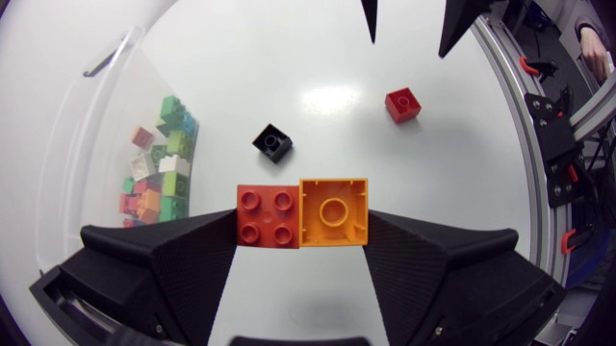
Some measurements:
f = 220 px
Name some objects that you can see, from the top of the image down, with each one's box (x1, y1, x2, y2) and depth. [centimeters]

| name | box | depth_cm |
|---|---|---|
| green toy brick | [160, 96, 185, 127] | 23.4 |
| blue toy brick | [180, 111, 196, 139] | 27.1 |
| green toy brick | [156, 118, 174, 137] | 21.7 |
| black toy brick | [252, 124, 293, 163] | 24.8 |
| green toy brick | [167, 130, 192, 160] | 25.0 |
| green toy brick | [150, 145, 167, 165] | 20.6 |
| white toy brick | [130, 153, 157, 181] | 17.9 |
| white toy brick | [159, 155, 191, 177] | 24.0 |
| green toy brick | [162, 171, 189, 198] | 23.2 |
| green toy brick | [121, 177, 135, 195] | 15.3 |
| green toy brick | [159, 196, 187, 222] | 21.9 |

